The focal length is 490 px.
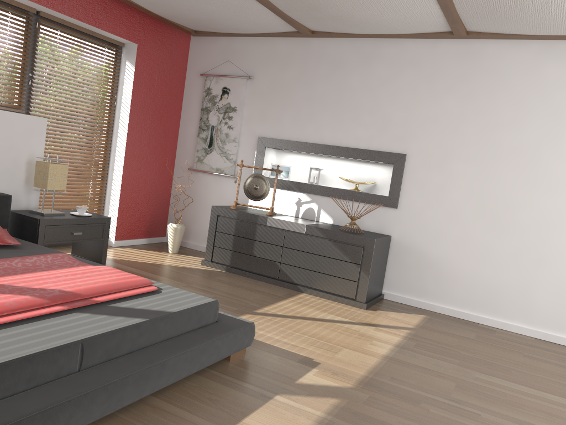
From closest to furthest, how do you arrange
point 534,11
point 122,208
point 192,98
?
point 534,11, point 122,208, point 192,98

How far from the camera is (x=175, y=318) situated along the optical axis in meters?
2.39

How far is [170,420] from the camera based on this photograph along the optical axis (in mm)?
1991

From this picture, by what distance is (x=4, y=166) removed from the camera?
3.88 metres

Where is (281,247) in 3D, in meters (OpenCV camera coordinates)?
(-0.02, 0.32, 4.52)

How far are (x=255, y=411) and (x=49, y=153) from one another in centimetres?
341

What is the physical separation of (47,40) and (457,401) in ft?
14.2

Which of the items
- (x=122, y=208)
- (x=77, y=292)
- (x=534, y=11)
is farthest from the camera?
(x=122, y=208)

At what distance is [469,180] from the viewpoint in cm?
429

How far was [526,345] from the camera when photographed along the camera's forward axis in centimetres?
381

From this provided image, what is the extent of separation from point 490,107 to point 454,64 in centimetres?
50

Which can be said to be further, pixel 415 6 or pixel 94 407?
pixel 415 6

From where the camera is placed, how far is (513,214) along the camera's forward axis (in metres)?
4.13

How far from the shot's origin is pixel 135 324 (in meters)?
2.15

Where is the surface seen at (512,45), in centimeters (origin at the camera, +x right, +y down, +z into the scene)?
(193, -140, 412)

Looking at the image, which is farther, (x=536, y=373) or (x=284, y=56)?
(x=284, y=56)

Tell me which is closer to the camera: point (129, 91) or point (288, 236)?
point (288, 236)

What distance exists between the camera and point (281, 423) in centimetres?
210

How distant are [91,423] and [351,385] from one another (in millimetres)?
1305

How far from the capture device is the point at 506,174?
415 cm

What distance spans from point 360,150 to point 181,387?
3067 millimetres

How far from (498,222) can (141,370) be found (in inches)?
130

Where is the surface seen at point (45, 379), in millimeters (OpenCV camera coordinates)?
(-858, 602, 1772)
